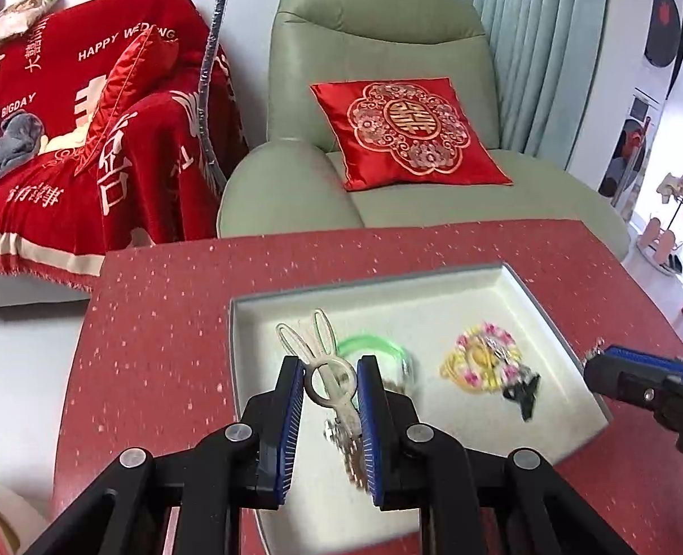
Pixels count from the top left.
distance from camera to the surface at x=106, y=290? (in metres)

0.323

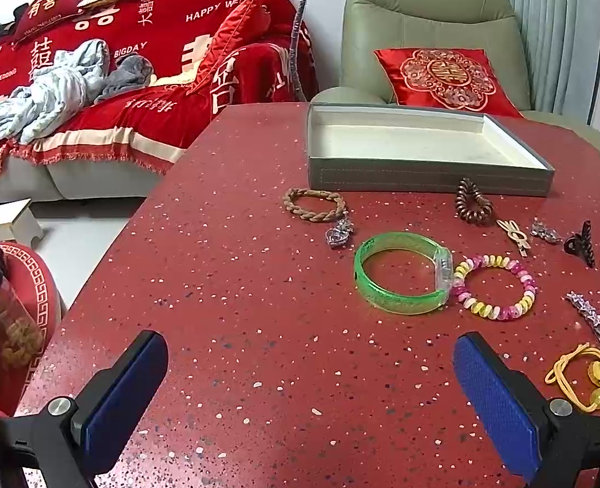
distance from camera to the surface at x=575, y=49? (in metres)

0.789

